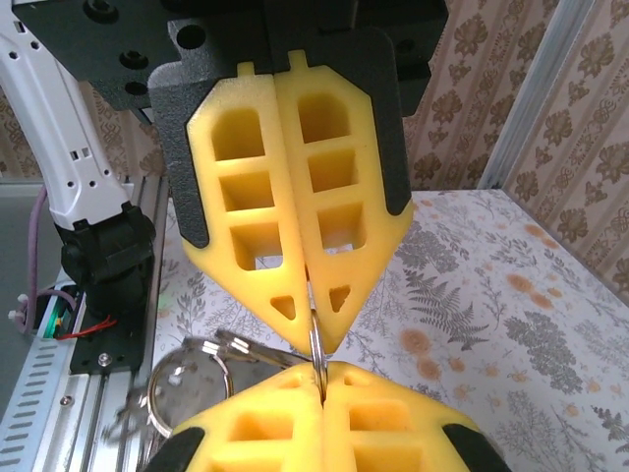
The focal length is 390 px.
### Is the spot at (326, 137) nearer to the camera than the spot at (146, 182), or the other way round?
Of the spot at (146, 182) and the spot at (326, 137), nearest the camera position is the spot at (326, 137).

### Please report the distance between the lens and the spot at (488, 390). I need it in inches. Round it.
Looking through the camera, the spot at (488, 390) is about 18 in away.

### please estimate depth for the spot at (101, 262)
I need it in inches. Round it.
Along the camera's viewing axis, the spot at (101, 262) is 15 in out.

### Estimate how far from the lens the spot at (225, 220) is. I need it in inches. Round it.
The spot at (225, 220) has a depth from the camera of 3 in.

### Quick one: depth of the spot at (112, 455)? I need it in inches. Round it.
The depth of the spot at (112, 455) is 14 in.

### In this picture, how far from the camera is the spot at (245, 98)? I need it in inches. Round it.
The distance between the lens and the spot at (245, 98) is 3 in.

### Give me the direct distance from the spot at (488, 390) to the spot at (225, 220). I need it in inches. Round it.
Measured point to point, the spot at (488, 390) and the spot at (225, 220) are 19 in apart.

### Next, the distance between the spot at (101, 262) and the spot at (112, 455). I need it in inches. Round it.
distance from the spot at (101, 262) to the spot at (112, 455) is roughly 7 in

